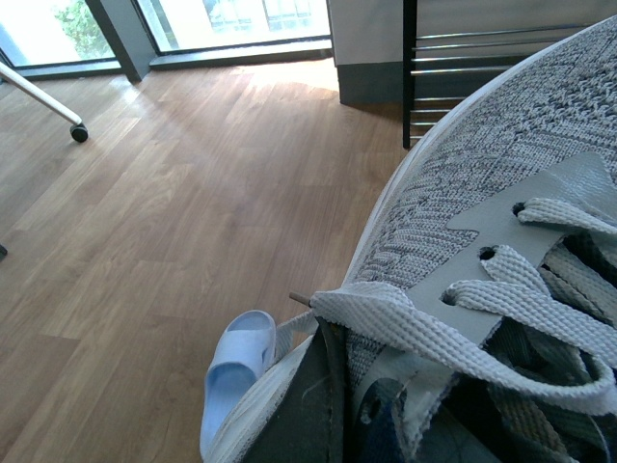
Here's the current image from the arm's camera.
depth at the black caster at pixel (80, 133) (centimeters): 130.5
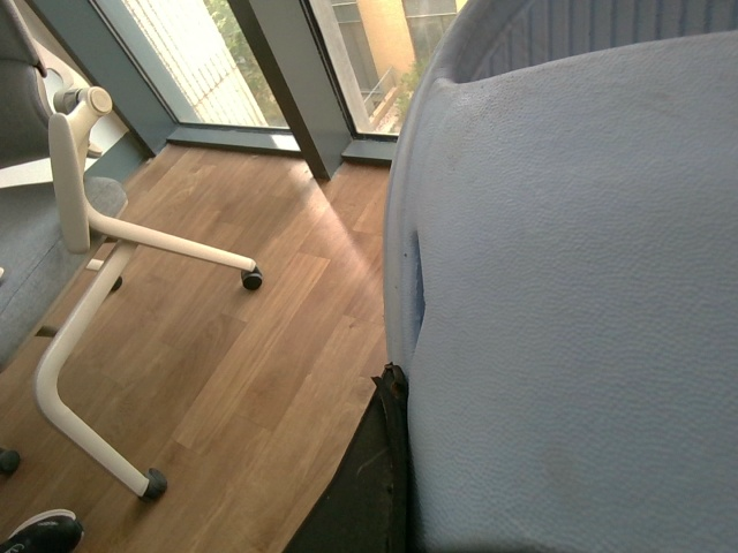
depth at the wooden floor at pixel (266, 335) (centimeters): 100.5
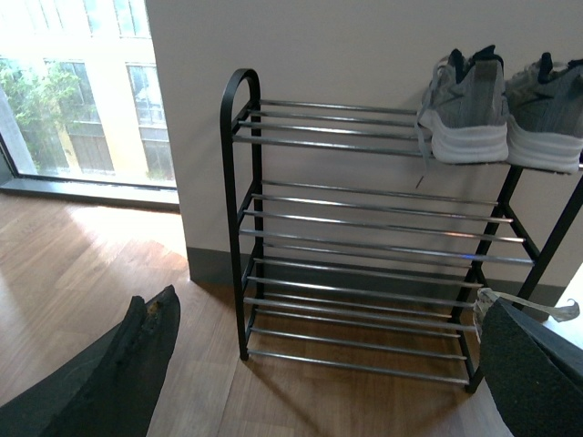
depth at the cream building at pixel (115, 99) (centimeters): 127.2
